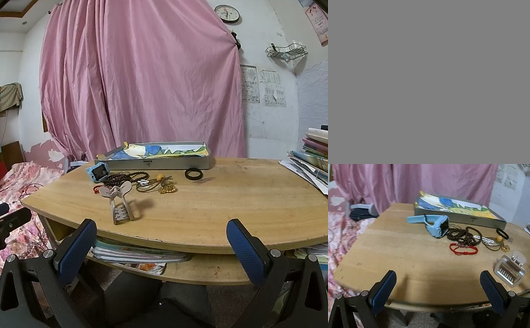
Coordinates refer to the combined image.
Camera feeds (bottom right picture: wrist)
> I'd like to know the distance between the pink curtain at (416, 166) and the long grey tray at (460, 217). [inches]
30.1in.
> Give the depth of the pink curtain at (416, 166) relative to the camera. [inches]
27.7in.
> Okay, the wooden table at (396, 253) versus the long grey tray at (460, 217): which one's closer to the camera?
The wooden table.
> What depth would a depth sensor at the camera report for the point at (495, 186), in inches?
30.9in.
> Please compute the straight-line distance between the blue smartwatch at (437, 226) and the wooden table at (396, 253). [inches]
3.9in.
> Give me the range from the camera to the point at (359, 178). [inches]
27.8in.
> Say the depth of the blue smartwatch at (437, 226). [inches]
8.3in.
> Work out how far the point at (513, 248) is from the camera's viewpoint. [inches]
9.5in.
